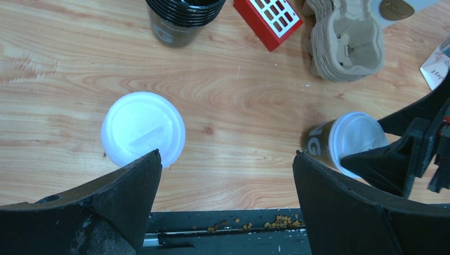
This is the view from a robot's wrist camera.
Tell me if the tool tip is pointed at the white lid near (143,127) with no more than 5 cm of miss.
1. No
2. Yes
-> 1. No
How far is the cup near (346,136) laterally from where the fingertips are?
1. 15.1 cm to the right
2. 15.1 cm to the left
-> 1. 15.1 cm to the right
Robot self-check: advance 20 cm in gripper direction; still short of the cup near (346,136)?
1. No
2. Yes
-> 1. No
how much further forward from the gripper tips to the white lid near (143,127)
1. 92.7 cm
2. 42.2 cm
3. 19.2 cm
4. 8.7 cm
-> 4. 8.7 cm
